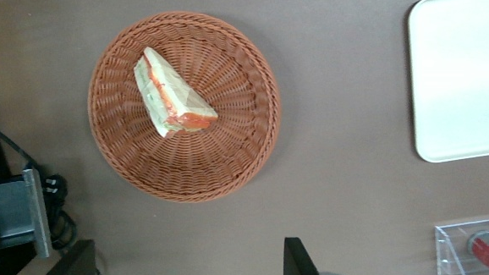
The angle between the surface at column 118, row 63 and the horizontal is 61°.
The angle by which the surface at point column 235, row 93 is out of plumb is 86°.
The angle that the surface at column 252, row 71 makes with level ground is 58°.
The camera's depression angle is 74°.
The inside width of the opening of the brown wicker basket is 27.5 centimetres.
